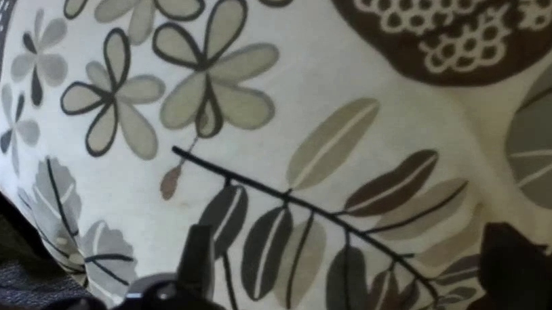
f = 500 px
Query: How much larger is the depth of the point at (86, 283) than that of the point at (234, 168) (inches)? Round it. Leave out the unit.
Result: 3
Query: how far is it the point at (234, 168) to the point at (86, 283)
Give it in inches. Round it. Leave out the unit.
Result: 5
Query: Depth to the point at (26, 120), please. Give it in inches. Round it. Leave out the unit.
Result: 10
Query: For this image, determine the depth of the point at (392, 246). Give it in inches. Round it. Leave out the unit.
Result: 9
Query: Need depth of the point at (132, 185) from the camera. Give it in inches. Round it. Leave out the unit.
Result: 9
Query: Between the point at (132, 185) and the point at (204, 108), what's the distance (inches)? Round it. Leave out the unit.
Result: 2
